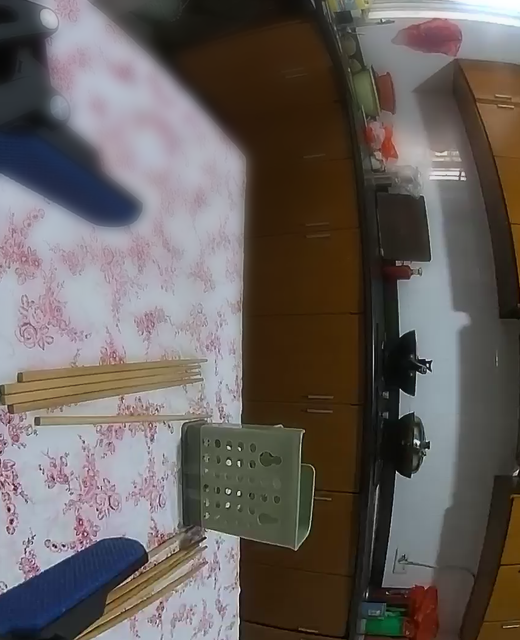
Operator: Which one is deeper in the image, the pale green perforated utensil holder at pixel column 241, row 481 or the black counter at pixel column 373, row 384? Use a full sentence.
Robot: Between the black counter at pixel column 373, row 384 and the pale green perforated utensil holder at pixel column 241, row 481, the more distant from the lens is the black counter.
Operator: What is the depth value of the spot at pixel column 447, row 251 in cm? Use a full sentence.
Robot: The distance from the camera to the spot at pixel column 447, row 251 comes out to 196 cm.
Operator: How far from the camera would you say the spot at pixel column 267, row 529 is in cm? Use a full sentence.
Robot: The spot at pixel column 267, row 529 has a depth from the camera of 36 cm.
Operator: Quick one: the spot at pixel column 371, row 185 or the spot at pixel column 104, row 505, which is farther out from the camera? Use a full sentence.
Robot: When the spot at pixel column 104, row 505 and the spot at pixel column 371, row 185 are compared by camera distance, the farther is the spot at pixel column 371, row 185.
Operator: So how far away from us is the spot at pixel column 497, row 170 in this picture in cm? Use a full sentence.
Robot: The range from the camera to the spot at pixel column 497, row 170 is 157 cm.
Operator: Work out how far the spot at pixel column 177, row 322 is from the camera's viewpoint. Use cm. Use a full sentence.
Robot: The camera is separated from the spot at pixel column 177, row 322 by 42 cm.
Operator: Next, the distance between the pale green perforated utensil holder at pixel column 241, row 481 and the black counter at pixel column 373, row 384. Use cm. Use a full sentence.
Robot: Taking depth into account, the pale green perforated utensil holder at pixel column 241, row 481 and the black counter at pixel column 373, row 384 are 120 cm apart.
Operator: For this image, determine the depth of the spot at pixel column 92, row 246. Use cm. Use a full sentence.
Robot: The camera is separated from the spot at pixel column 92, row 246 by 30 cm.
